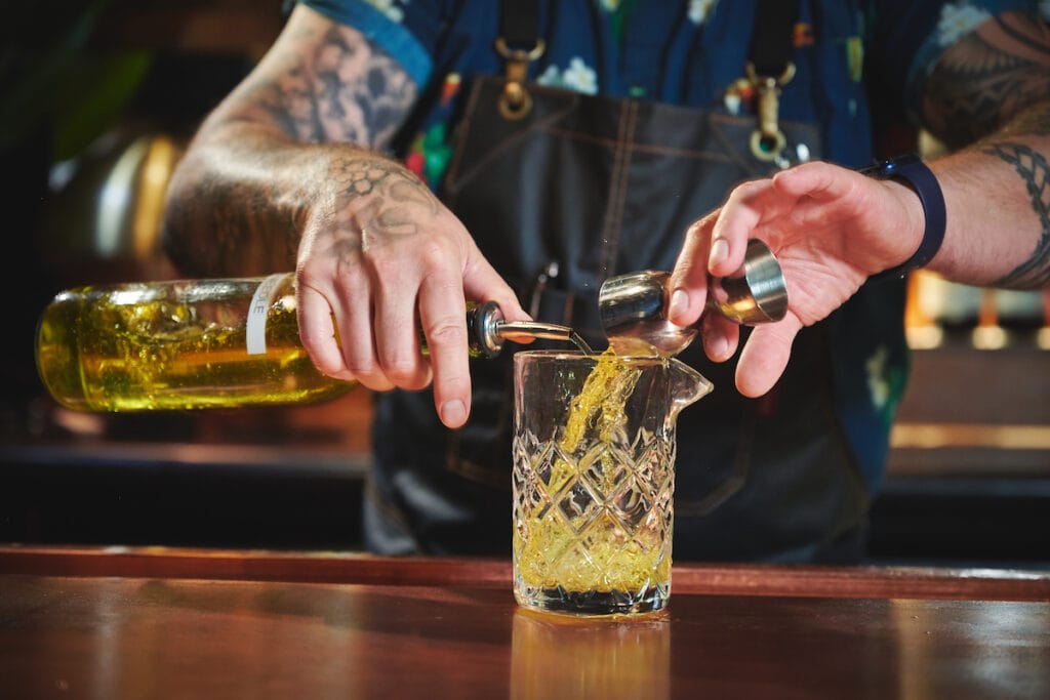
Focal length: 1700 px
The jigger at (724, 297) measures 3.8 cm across.
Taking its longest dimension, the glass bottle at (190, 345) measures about 28.6 cm.
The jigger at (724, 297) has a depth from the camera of 87.9 cm.
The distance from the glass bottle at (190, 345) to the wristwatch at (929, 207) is 44.9 cm.
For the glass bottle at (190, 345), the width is 7.8 cm.
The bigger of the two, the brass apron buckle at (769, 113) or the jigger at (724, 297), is the jigger.
